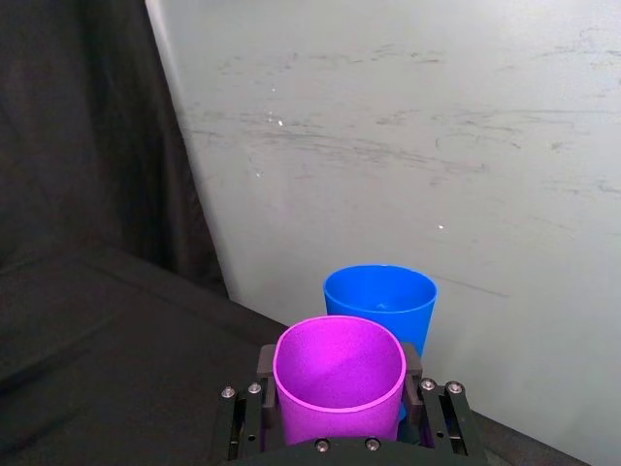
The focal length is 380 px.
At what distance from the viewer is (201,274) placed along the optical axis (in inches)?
38.20

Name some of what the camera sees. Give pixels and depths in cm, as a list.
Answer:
- purple cup (340,373): 16.9 cm

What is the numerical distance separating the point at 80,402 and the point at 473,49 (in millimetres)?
592

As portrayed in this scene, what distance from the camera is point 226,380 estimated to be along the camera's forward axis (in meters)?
0.40

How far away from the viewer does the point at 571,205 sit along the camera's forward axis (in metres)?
0.46

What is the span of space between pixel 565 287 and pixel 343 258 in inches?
14.54

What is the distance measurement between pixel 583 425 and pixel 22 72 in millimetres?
1058

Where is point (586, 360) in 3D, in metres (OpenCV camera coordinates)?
(0.383, 0.176, 0.523)

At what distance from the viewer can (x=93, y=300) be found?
1.825 feet

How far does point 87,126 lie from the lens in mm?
729

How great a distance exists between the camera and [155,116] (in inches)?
32.76

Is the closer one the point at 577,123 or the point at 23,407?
the point at 23,407

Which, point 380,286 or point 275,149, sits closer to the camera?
point 380,286

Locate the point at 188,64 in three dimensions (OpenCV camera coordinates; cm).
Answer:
(-26.0, -36.4, 81.7)

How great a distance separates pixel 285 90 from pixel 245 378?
1.609 ft

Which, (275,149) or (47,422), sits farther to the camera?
(275,149)

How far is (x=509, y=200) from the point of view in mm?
503

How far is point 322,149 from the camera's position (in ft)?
2.21
